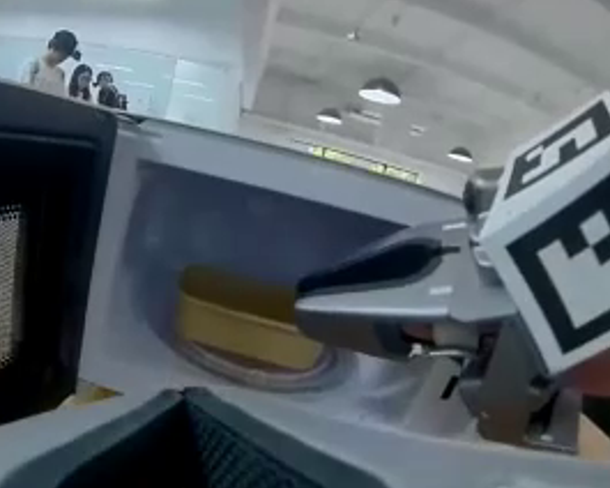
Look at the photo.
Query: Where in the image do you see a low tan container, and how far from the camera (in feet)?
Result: (252,325), 1.0 feet
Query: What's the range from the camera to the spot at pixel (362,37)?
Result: 17.2 feet
